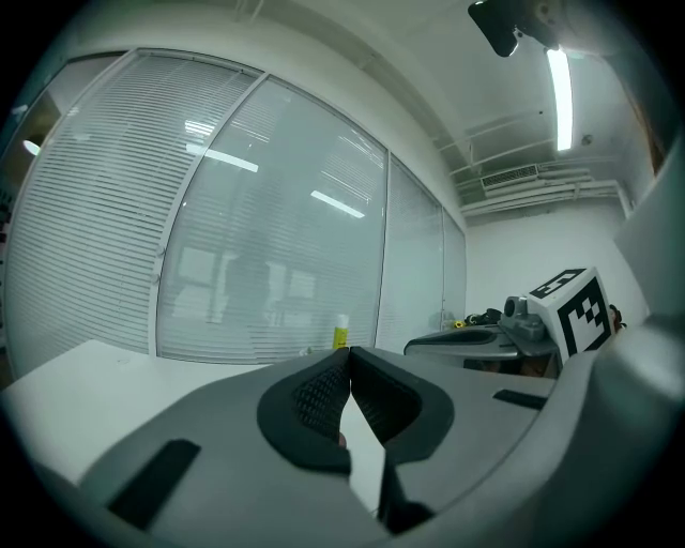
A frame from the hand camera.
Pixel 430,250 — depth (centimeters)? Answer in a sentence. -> The camera is separated from pixel 430,250 by 151.6 centimeters.
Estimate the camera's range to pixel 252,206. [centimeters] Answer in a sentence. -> Pixel 252,206 sits 59.2 centimeters from the camera.
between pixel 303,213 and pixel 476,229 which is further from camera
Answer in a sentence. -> Between pixel 303,213 and pixel 476,229, the more distant from the lens is pixel 476,229.
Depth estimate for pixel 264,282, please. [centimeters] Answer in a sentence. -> Looking through the camera, pixel 264,282 is about 62.2 centimeters away.
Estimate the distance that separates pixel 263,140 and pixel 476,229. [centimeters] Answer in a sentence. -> From pixel 263,140 to pixel 476,229 it is 339.4 centimeters.
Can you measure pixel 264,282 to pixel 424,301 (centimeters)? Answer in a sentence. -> The direct distance between pixel 264,282 and pixel 424,301 works out to 132.3 centimeters.
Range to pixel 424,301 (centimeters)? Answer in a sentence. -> Relative to the camera, pixel 424,301 sits at a depth of 138.1 centimeters.
